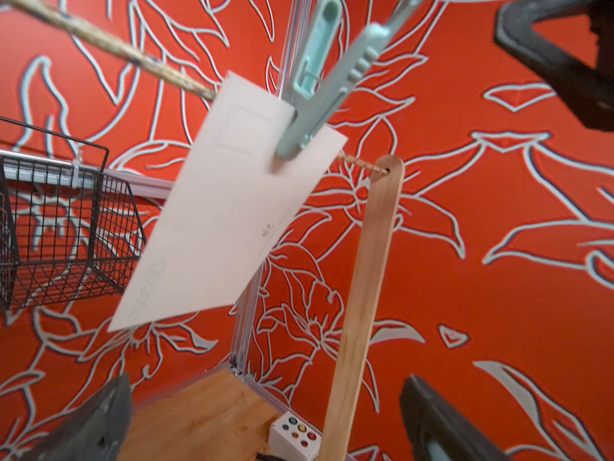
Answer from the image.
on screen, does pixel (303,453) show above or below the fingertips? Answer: Below.
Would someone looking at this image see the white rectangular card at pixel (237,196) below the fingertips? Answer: No.
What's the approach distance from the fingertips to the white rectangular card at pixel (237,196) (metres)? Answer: 0.066 metres.
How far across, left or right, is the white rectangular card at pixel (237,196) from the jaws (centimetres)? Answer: Left 1.5 centimetres.
